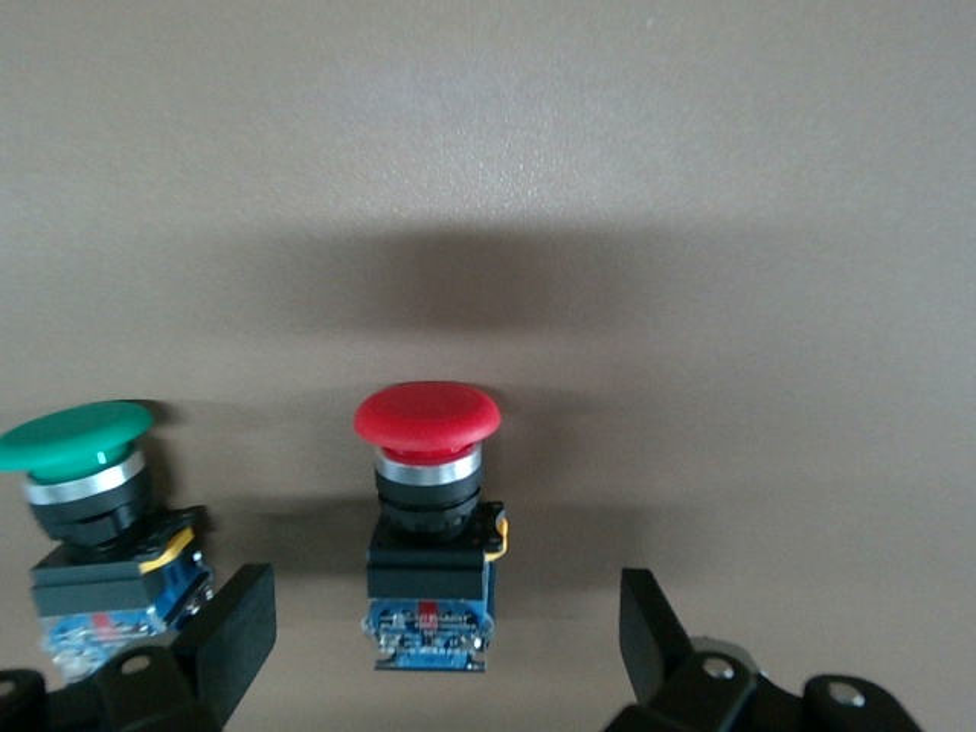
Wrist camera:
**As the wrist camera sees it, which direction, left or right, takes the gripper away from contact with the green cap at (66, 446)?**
right

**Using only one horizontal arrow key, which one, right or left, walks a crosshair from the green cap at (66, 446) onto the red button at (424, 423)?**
right

